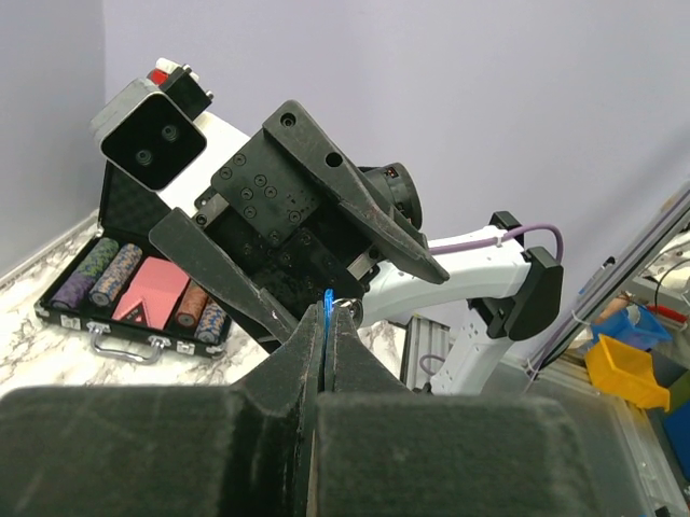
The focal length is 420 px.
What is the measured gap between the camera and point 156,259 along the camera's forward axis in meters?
0.830

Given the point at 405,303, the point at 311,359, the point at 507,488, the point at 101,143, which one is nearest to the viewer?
the point at 507,488

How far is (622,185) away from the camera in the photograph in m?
0.726

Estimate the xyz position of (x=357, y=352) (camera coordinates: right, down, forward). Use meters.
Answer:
(0.002, 0.021, 0.100)

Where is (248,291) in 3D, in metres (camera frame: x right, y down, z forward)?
(-0.046, 0.013, 0.197)

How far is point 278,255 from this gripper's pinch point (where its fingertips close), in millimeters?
85

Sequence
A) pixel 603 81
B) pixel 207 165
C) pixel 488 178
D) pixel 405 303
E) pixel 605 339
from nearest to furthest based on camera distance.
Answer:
pixel 207 165
pixel 405 303
pixel 603 81
pixel 488 178
pixel 605 339

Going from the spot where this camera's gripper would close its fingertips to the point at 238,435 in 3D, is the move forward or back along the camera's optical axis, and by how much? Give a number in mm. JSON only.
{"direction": "back", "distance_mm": 108}

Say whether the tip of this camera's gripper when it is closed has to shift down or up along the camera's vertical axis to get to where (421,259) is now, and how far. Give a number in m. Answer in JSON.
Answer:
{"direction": "up", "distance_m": 0.021}

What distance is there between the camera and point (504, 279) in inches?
16.38

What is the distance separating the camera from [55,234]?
32.20 inches

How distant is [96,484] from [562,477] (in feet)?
0.107

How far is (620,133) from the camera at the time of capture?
26.73 inches

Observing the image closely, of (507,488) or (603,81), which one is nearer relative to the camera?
(507,488)

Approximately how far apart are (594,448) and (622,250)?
410mm

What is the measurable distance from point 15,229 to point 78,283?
0.482 feet

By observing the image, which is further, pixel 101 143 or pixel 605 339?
pixel 605 339

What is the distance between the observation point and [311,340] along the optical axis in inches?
4.28

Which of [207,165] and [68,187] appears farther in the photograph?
[68,187]

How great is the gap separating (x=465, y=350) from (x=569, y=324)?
448 mm

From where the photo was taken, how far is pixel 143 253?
0.825m

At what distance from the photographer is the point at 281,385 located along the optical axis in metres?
0.081

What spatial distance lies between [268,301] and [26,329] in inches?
26.23

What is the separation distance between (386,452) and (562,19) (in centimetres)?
75.4

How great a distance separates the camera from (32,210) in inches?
29.17

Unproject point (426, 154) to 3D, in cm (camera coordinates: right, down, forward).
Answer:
(14.2, -19.7, 76.2)

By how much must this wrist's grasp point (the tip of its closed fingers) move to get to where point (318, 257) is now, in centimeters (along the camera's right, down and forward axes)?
(-0.9, -2.2, 7.9)
